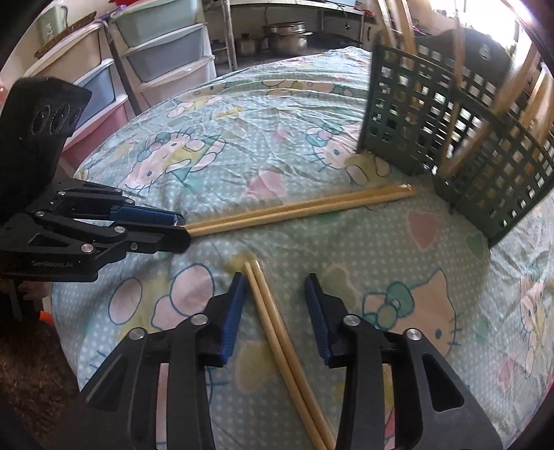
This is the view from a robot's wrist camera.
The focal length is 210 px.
Give me the range from the camera to the surface at (416, 222).
A) 13.7 centimetres
B) 22.4 centimetres

A

How far is the surface at (202, 192) from me, looking through this camera?
A) 32.9 centimetres
B) 16.3 centimetres
C) 133.8 centimetres
D) 66.4 centimetres

B

What's the straight distance from the surface at (399, 299) over to the surface at (391, 206)?
A) 4.0 centimetres
B) 12.7 centimetres
C) 7.2 centimetres

C

please estimate depth for the surface at (393, 116)
A) 6.2 centimetres
B) 4.3 centimetres
C) 9.2 centimetres
D) 13.4 centimetres

D

